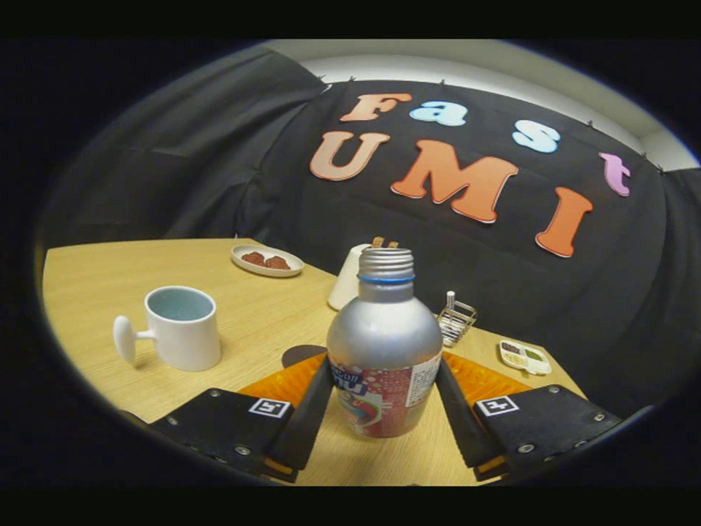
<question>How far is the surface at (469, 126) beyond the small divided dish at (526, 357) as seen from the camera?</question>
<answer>211 mm.</answer>
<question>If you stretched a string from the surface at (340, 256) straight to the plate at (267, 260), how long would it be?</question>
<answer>305 mm.</answer>
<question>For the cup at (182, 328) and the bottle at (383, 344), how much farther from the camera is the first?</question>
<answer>76 mm.</answer>
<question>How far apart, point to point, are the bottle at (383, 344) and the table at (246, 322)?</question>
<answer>350 mm.</answer>
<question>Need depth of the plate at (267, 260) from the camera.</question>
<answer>725 mm.</answer>
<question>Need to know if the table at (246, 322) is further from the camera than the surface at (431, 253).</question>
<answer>No.</answer>
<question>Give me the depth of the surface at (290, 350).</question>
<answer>353 mm.</answer>
